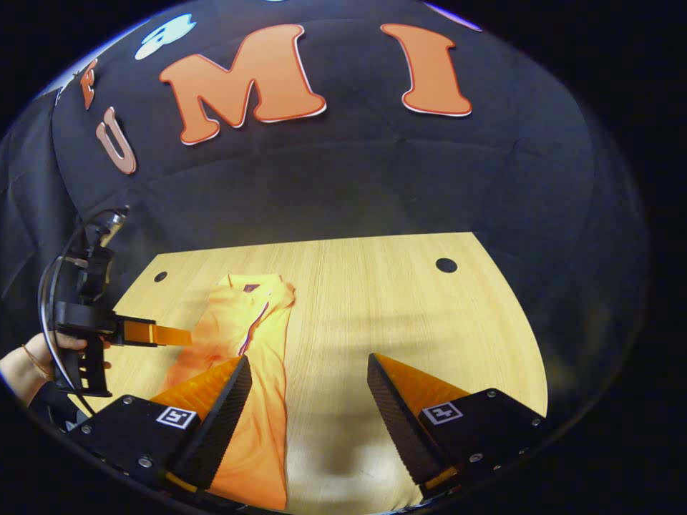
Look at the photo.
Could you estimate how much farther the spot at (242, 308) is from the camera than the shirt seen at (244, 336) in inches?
Around 2.3 inches

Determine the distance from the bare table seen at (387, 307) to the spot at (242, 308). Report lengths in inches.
Around 11.9 inches

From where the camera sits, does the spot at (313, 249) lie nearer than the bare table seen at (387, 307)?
No

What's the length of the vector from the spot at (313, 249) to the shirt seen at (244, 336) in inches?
Around 13.0 inches

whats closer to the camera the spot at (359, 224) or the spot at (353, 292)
The spot at (353, 292)

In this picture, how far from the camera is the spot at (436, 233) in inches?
Around 24.5 inches

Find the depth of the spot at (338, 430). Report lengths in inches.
Around 9.4 inches

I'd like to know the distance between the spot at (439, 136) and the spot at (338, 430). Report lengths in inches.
Around 25.0 inches

